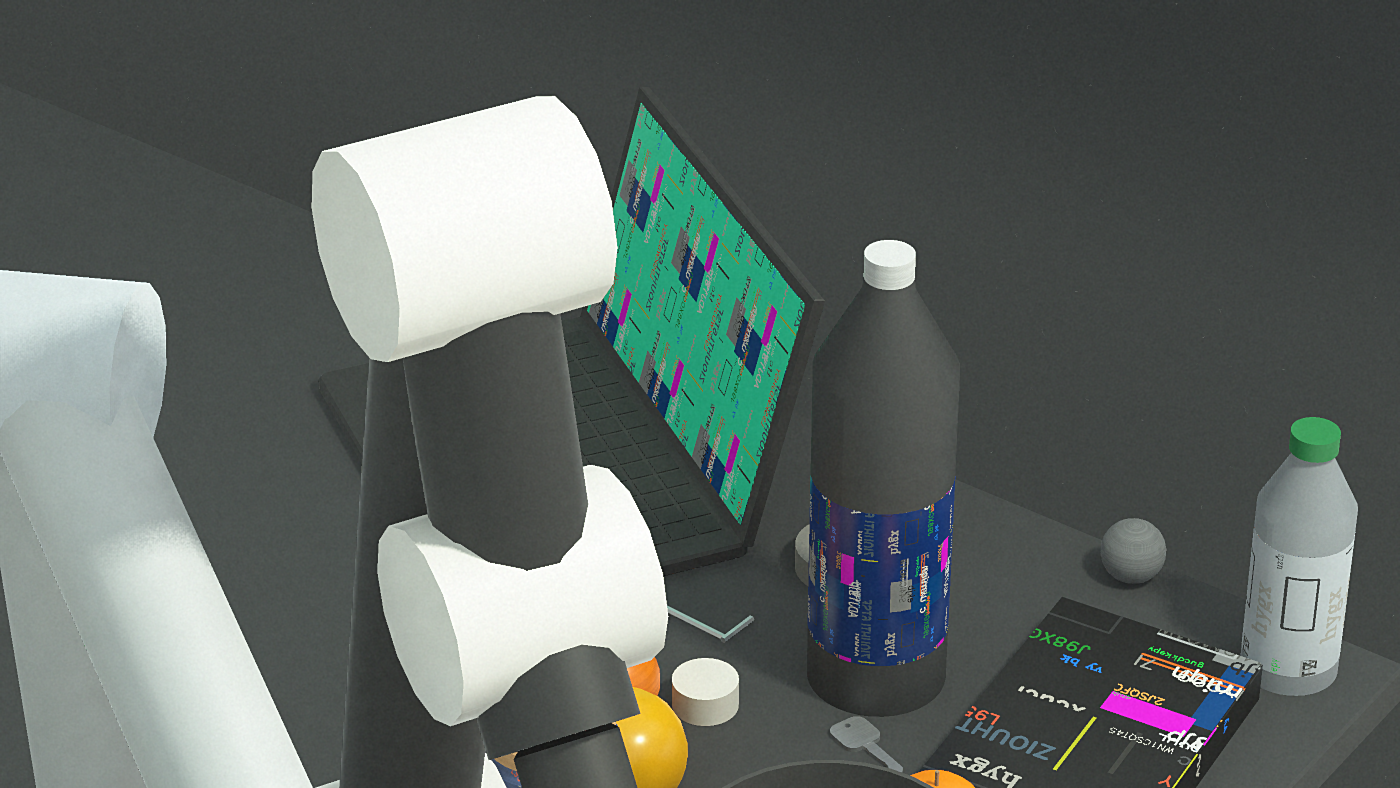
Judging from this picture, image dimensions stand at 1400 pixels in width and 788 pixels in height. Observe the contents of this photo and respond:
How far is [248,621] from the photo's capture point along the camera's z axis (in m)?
2.27

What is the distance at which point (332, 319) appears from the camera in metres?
2.57

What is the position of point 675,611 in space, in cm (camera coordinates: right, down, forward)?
(-1.6, 14.0, 227.0)

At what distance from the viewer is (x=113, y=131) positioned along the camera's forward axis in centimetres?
280.1

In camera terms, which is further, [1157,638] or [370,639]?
[1157,638]

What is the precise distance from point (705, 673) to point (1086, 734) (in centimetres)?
24.1

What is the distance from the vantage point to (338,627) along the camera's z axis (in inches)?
89.11

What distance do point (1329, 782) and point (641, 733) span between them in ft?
2.61

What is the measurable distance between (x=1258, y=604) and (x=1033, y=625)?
15.6 centimetres

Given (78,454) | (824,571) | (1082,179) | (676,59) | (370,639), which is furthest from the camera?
(676,59)

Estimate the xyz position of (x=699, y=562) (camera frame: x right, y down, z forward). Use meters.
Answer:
(0.000, 0.111, 2.311)

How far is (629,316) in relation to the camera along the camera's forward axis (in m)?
2.48

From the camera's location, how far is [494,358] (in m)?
1.55

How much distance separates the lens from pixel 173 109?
316.5cm

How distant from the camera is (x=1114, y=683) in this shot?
2168mm

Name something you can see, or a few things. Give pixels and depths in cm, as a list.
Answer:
- ball [1133,550]: 227.3 cm
- bottle [1301,565]: 214.7 cm

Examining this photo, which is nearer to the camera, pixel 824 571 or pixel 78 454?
pixel 78 454

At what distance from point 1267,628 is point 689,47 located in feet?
2.55
